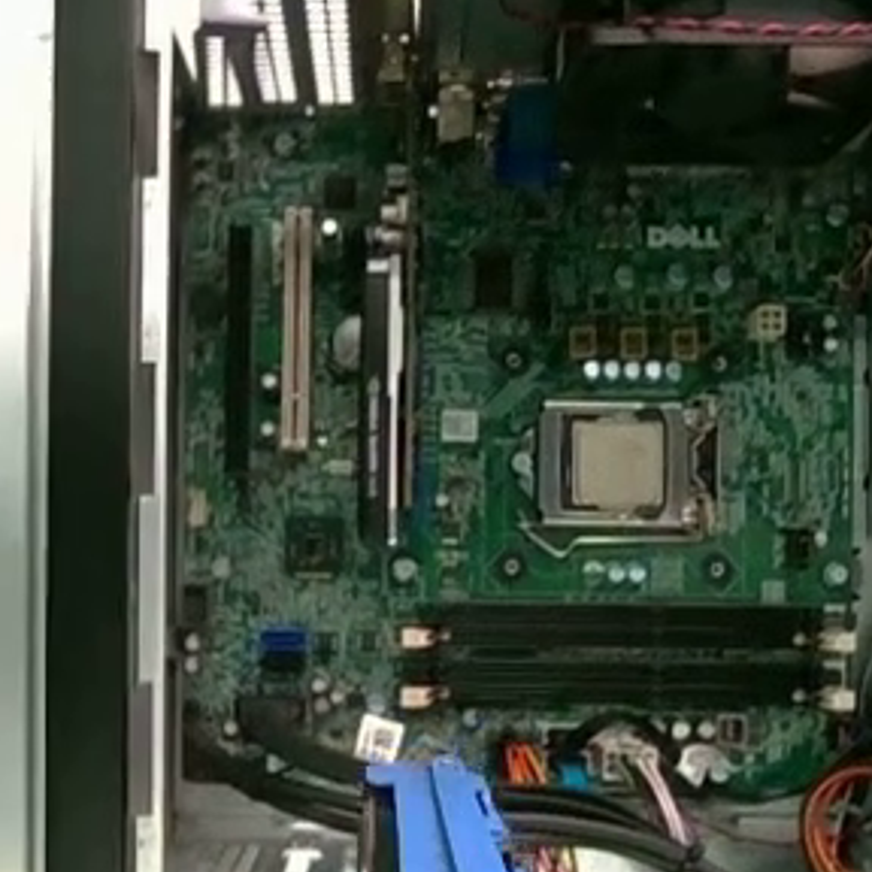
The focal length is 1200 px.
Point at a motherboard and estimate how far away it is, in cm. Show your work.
Location: (519, 410)
Endpoints: (512, 729), (524, 91)
Size in the image = sqrt((524 - 512)^2 + (729 - 91)^2) = 638 px
Physical size: about 22.3 cm
Depth = focal length * physical size / size in the image = 1200 * 22.3 / 638 = 41.9 cm
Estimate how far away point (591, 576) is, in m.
0.44
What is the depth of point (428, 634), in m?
0.42
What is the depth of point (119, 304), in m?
0.28
